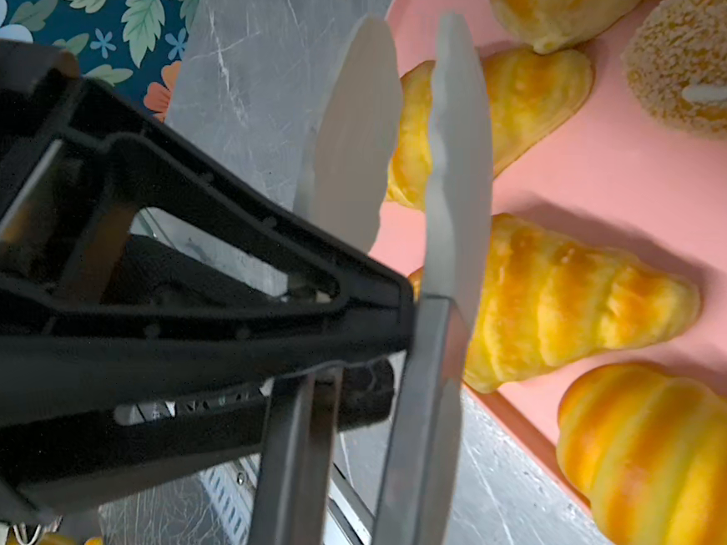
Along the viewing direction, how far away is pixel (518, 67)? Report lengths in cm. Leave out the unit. 29.9
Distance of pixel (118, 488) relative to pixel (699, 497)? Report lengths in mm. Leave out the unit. 199
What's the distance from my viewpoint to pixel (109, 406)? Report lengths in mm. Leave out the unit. 92
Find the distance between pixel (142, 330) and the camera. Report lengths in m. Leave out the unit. 0.094
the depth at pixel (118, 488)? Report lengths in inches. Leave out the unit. 4.5
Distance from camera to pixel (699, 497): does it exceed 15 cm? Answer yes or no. Yes.
